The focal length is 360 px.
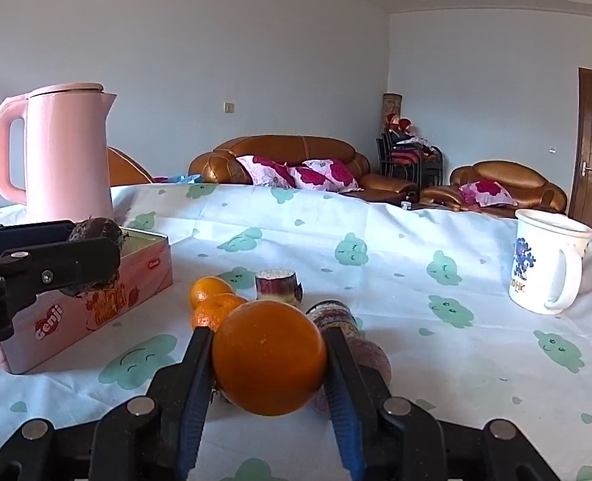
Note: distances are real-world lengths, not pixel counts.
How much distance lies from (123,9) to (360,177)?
276.2 centimetres

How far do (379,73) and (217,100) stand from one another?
2512 mm

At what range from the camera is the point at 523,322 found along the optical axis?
300 millimetres

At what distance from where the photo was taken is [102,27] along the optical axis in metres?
2.039

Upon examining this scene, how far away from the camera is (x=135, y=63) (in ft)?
7.585

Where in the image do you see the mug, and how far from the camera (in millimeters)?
(547, 262), 304 millimeters

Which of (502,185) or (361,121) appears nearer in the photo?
(502,185)

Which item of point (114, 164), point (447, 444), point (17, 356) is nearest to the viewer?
point (447, 444)

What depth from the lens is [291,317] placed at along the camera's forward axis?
104mm

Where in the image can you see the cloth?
(468, 368)

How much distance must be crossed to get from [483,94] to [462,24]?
968 millimetres

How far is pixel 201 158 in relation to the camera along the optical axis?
2.779 meters

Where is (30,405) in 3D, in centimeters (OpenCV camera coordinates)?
(-15.6, 10.0, 15.6)

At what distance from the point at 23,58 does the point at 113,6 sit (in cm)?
78.7

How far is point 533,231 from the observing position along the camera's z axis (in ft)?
1.033

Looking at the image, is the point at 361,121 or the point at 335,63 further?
the point at 361,121

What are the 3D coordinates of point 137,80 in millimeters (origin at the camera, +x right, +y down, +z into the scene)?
(-1177, -1223, 2360)

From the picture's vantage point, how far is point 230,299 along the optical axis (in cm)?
25.0

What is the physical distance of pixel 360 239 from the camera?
0.474 meters
